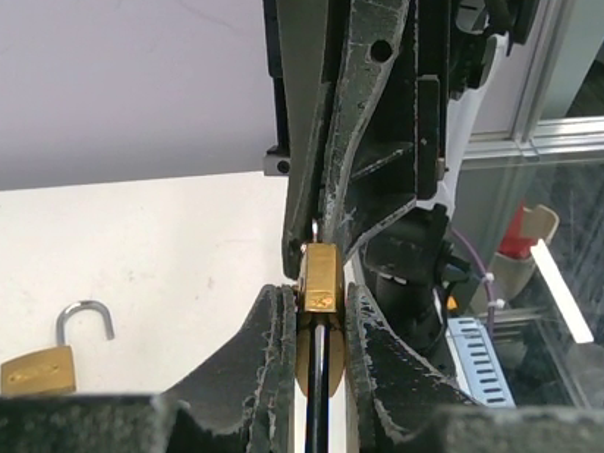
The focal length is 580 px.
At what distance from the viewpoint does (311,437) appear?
0.109 m

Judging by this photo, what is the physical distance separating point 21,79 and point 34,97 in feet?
0.091

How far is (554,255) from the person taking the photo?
2.315 ft

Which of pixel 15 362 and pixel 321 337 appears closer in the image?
pixel 321 337

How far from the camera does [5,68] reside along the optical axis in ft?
2.394

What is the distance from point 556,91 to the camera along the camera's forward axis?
0.850 meters

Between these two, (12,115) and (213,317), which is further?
(12,115)

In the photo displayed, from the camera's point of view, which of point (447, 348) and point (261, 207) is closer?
point (447, 348)

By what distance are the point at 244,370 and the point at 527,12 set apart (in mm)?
546

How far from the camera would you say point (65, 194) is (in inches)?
31.20

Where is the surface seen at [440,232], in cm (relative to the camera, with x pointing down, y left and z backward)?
(0.5, -12.5, -51.5)

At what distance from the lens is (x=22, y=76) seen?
739mm

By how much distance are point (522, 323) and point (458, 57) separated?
395 millimetres

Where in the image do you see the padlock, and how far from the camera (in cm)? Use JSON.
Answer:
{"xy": [320, 279], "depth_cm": 13.7}

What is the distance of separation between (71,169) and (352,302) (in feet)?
2.626

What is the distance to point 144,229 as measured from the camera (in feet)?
2.420

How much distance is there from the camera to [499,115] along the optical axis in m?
0.839

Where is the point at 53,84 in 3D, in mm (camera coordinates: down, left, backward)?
(-183, 320, -751)
